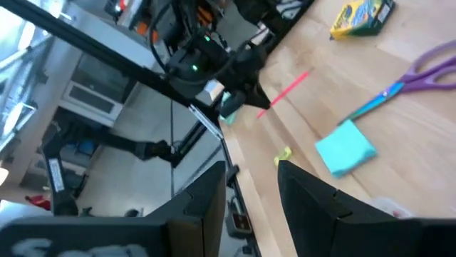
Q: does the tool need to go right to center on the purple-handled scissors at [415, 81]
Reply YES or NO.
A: YES
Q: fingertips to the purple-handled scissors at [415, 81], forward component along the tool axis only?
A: 25.7 cm
